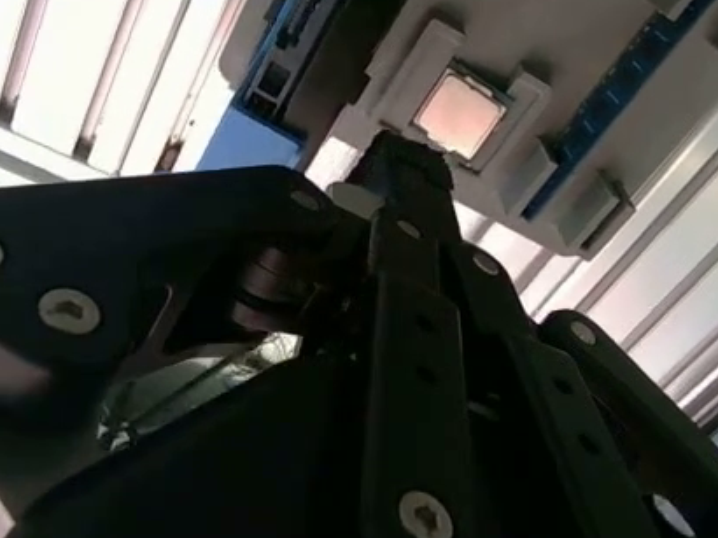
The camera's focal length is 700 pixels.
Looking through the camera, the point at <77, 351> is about 0.07 metres away.
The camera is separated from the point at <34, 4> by 0.30 metres.
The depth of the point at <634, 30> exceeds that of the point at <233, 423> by 0.22 metres.
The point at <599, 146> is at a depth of 0.33 metres.
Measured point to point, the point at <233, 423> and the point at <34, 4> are 0.30 metres apart.
